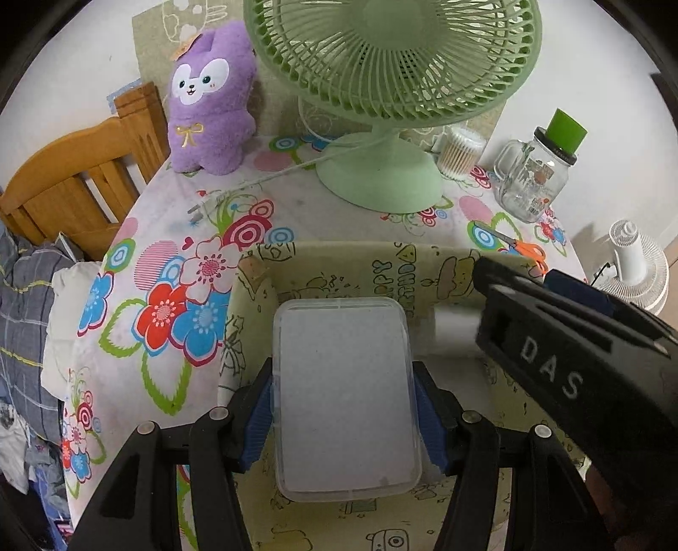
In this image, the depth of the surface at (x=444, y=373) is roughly 7.8in.
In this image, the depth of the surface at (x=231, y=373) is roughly 3.9in.
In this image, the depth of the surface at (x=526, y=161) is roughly 10.0in.
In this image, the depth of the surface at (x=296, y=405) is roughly 3.6in.
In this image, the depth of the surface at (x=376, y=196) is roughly 11.3in.
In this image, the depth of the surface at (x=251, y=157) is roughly 12.7in.
